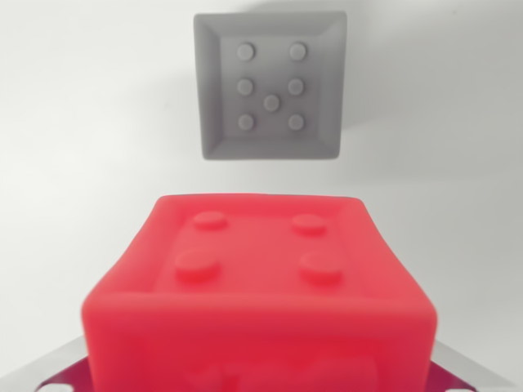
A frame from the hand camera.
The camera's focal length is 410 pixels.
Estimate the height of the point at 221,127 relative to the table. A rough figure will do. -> Approximately 49 mm.
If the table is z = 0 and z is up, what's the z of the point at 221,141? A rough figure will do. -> Approximately 50 mm.
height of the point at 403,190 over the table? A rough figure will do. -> Approximately 0 mm.
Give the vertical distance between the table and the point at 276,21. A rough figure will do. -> Approximately 52 mm.
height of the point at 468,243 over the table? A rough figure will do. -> Approximately 0 mm.
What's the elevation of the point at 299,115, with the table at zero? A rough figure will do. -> Approximately 51 mm.
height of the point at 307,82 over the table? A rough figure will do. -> Approximately 50 mm.
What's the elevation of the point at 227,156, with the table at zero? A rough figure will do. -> Approximately 51 mm.
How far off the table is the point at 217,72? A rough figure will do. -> Approximately 50 mm.
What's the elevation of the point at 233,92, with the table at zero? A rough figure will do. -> Approximately 50 mm.
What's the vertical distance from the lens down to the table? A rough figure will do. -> Approximately 214 mm.
